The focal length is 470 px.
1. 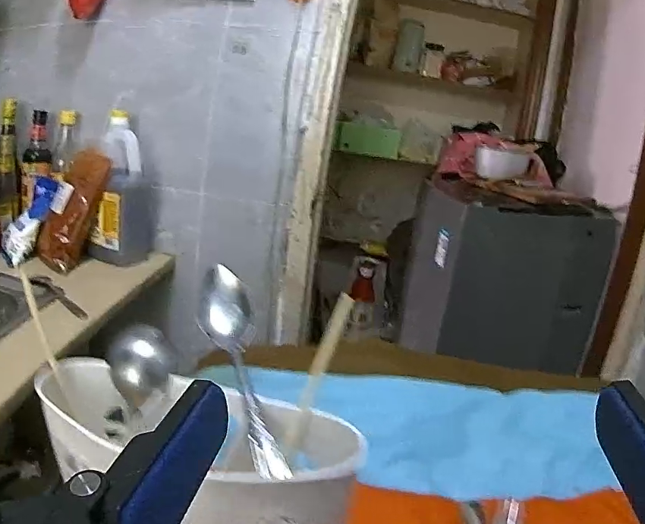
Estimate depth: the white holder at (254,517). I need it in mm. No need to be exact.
198
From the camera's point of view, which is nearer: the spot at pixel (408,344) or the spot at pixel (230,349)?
spot at pixel (230,349)
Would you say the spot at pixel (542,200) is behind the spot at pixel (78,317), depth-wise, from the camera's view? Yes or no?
Yes
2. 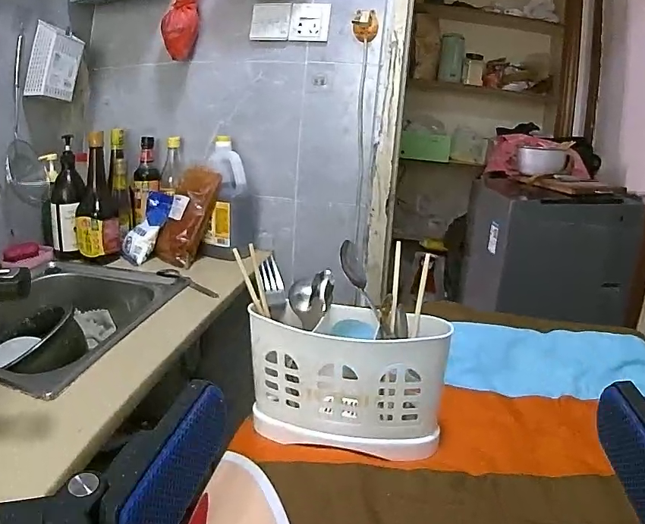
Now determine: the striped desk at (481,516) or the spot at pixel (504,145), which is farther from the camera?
spot at pixel (504,145)
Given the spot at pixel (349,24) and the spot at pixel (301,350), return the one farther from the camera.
spot at pixel (349,24)
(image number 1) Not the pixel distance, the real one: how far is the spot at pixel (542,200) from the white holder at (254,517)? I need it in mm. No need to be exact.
1229
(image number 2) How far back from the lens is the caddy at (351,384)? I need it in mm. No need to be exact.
396
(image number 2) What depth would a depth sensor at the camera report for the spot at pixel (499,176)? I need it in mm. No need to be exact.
1861
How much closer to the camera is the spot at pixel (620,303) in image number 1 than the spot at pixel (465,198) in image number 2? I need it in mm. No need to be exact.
1288
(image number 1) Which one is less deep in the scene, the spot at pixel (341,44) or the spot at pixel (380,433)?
spot at pixel (380,433)
